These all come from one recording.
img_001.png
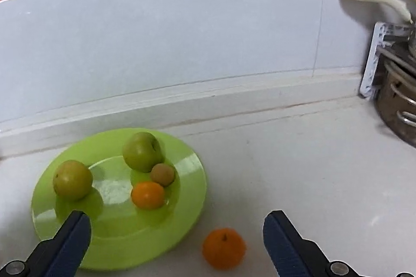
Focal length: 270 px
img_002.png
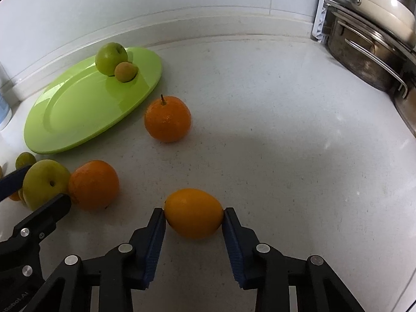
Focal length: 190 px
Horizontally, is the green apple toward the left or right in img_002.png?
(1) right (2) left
2

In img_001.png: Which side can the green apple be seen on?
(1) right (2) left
2

